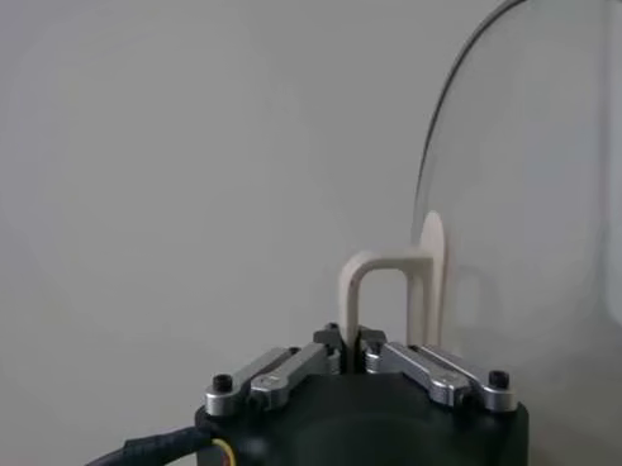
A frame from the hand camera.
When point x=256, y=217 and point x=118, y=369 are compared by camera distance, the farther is point x=118, y=369.
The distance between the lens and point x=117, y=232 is 67 cm.
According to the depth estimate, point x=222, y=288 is 67 cm from the camera.
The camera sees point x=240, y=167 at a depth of 62 cm.
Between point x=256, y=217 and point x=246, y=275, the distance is 9 cm.
